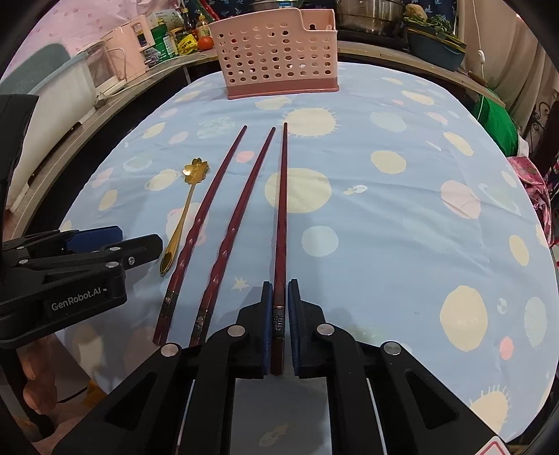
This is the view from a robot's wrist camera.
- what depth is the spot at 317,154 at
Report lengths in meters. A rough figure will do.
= 0.19
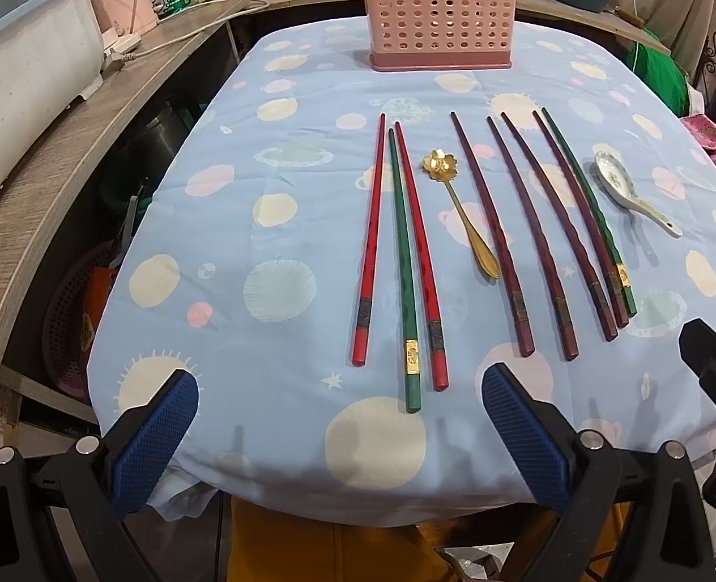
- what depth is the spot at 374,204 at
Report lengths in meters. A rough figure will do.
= 0.25
